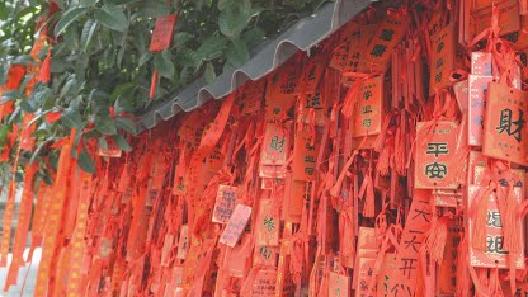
### Say the depth of the small red card near (507, 125). Use m.
1.20m

### If I'm looking through this camera, how far away is the red tassel near (462, 272) in m?
1.23m

### Can you measure the green tree leaf near (234, 20) to point (321, 207) in m?
0.47m

### Let me know the depth of the green tree leaf near (234, 20). Use m.
1.79m

### Distance between the small red card near (507, 125) and the red tassel near (462, 272) please
Use m.
0.23m

### Is the red prayer plaque near (493, 234) nearer than 2m to the camera or not? Reply YES or NO.
YES

### I need to know if point (427, 171) is closer than 0.5m to the camera. Reply YES or NO.
NO

